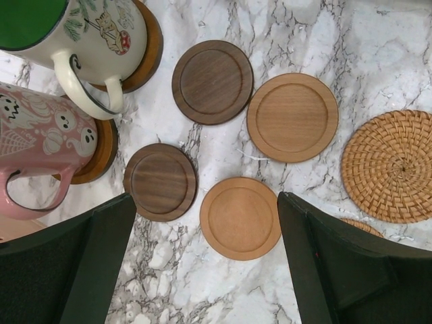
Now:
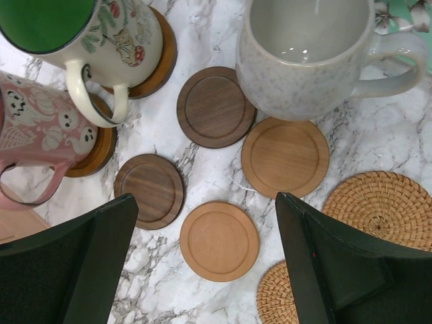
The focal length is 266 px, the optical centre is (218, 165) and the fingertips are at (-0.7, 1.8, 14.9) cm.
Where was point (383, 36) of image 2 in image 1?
out of view
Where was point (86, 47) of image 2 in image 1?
[69, 34]
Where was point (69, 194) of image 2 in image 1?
[80, 202]
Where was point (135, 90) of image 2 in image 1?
[127, 82]
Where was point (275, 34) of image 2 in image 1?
out of view
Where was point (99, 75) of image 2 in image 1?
[88, 68]
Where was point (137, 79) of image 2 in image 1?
[127, 70]
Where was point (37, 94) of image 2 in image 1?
[29, 97]
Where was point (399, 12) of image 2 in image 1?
out of view
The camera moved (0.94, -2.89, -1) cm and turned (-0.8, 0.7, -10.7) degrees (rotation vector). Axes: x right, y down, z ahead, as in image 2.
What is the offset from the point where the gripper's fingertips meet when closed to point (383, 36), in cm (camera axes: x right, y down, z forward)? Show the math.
Same point in image 1: out of view, so can't triangulate
Depth by eye ≈ 16.3 cm
Right of the camera ≈ 10.3 cm
Down from the camera ≈ -8.0 cm
Offset = (right, down, depth) - fingertips = (10.3, -8.0, 16.3) - (-0.7, 1.8, 14.9) = (11.0, -9.8, 1.4) cm
Between the fingers? no
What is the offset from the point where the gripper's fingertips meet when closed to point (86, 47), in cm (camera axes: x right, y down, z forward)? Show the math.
Same point in image 1: (69, 34)
Lens distortion: small
Corrected for the turn = (69, 34) rotated by (0.8, -0.7, 10.7) degrees = (91, 2)
Shift in y = 2 - 47 = -45 px
Pixels from centre = 2 - 165 = -163 px
Depth = (focal length * move down - pixels from centre * move ahead) / shift = (266 * (-2.89) - (-163) * (-1)) / (-45) = (-768.74 - 163) / (-45) = -931.74 / (-45) = 20.7 cm
Right of the camera ≈ -10.5 cm
Down from the camera ≈ -9.3 cm
Offset = (right, down, depth) - fingertips = (-10.5, -9.3, 20.7) - (-0.7, 1.8, 14.9) = (-9.8, -11.1, 5.8) cm
Between the fingers? no
